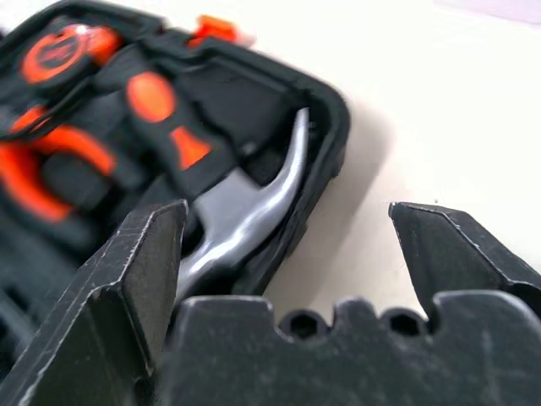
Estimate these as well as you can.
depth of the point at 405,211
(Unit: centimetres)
Approximately 9.4cm
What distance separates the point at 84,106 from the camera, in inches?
Approximately 7.5in
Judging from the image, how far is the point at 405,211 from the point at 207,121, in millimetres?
Approximately 113mm
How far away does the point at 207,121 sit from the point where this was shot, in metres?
Approximately 0.172m
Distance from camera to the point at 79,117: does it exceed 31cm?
Nope
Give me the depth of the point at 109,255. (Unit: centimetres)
Approximately 6.3cm
